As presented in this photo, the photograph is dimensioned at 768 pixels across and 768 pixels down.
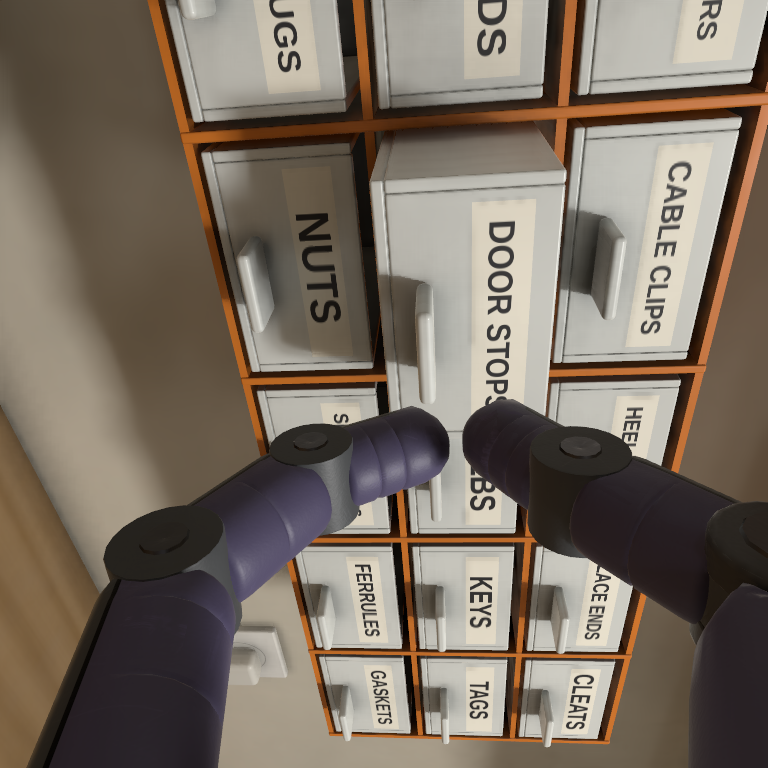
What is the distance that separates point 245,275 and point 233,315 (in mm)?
40

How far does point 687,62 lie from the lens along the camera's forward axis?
0.637 feet

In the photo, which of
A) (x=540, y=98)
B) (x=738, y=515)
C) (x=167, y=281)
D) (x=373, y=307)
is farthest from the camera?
(x=167, y=281)

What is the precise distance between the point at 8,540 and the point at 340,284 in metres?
0.410

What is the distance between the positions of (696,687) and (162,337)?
428 mm

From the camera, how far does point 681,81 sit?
0.648 feet

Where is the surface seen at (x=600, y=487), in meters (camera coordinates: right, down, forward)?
(0.035, 0.017, 0.098)

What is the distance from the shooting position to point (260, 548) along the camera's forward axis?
0.321ft

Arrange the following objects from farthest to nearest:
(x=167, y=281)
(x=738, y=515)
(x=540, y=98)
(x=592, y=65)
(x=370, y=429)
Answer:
(x=167, y=281) > (x=540, y=98) > (x=592, y=65) > (x=370, y=429) > (x=738, y=515)

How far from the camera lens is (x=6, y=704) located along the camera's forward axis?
1.585 ft

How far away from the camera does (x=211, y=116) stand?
0.213m

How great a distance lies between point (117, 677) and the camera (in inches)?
2.71

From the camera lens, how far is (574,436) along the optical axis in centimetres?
11.1

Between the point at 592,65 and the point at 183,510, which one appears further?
the point at 592,65

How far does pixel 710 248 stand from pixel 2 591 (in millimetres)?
539

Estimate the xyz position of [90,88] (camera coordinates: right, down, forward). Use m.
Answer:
(-0.169, -0.170, 0.351)

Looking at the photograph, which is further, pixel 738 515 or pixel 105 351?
pixel 105 351

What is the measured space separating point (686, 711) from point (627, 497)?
0.733 m

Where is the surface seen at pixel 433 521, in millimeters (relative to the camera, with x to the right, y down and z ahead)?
(26, 72, 318)

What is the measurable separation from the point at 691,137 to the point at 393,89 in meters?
0.102

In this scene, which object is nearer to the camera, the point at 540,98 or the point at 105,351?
the point at 540,98

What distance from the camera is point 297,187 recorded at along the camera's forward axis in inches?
8.85

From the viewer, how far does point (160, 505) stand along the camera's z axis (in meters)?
0.543
